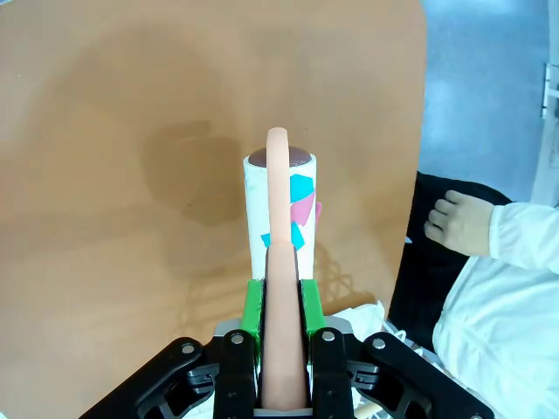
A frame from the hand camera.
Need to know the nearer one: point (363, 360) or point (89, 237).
Point (363, 360).
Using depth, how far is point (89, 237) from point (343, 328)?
That's roughly 20.5 centimetres.
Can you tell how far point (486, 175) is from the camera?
The depth is 160.4 centimetres.
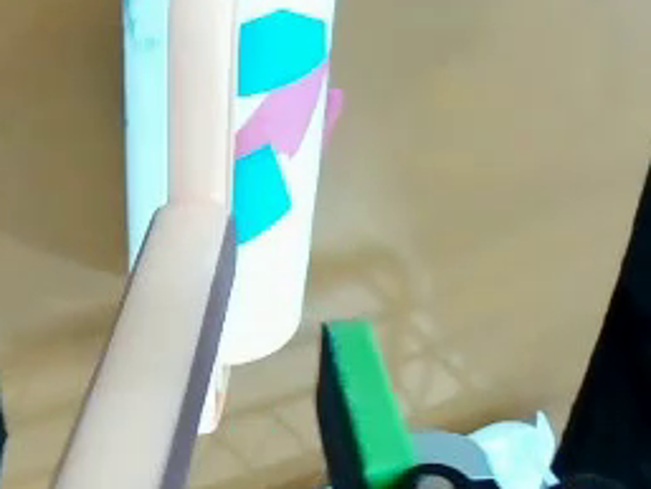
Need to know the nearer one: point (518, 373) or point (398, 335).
Point (398, 335).
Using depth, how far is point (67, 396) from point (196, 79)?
That's roughly 15.1 centimetres.
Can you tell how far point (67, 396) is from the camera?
The depth is 27.4 centimetres.
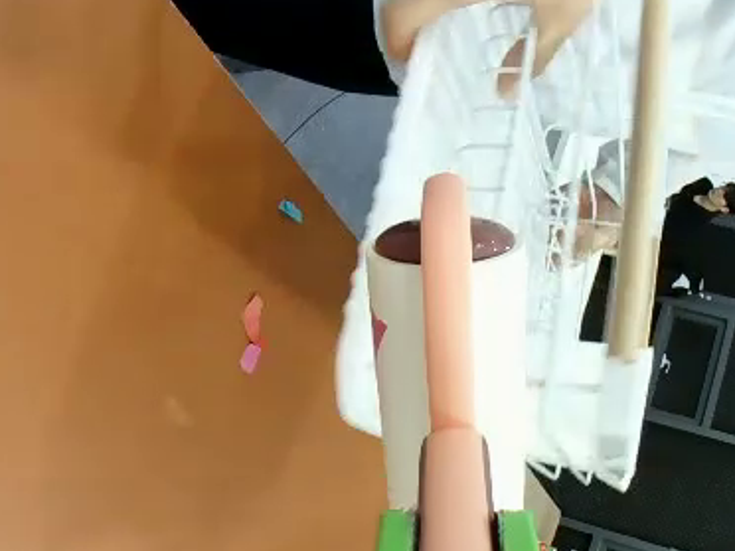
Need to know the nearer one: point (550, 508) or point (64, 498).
Point (64, 498).
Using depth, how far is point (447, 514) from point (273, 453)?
That's roughly 51.5 centimetres.
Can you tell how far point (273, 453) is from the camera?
The depth is 62.7 centimetres.
